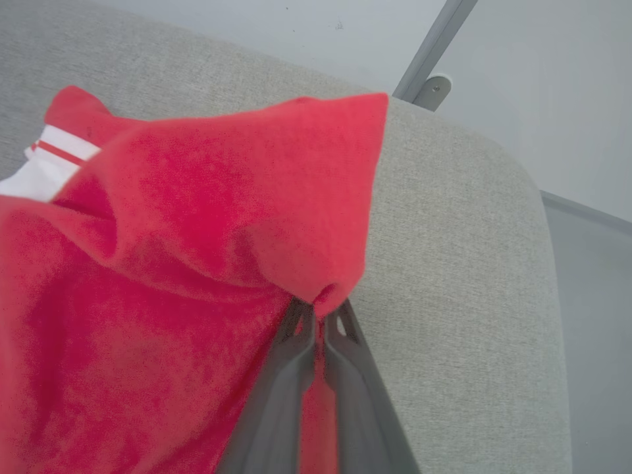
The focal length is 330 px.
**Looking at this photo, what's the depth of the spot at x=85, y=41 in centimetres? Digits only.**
23.8

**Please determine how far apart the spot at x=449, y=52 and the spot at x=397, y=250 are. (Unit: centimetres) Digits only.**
40.2

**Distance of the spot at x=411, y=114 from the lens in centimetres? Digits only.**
32.0

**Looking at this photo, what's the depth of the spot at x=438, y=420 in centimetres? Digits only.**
19.0

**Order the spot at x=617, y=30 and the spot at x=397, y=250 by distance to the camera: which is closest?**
spot at x=397, y=250

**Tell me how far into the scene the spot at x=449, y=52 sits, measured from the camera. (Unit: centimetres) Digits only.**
48.8

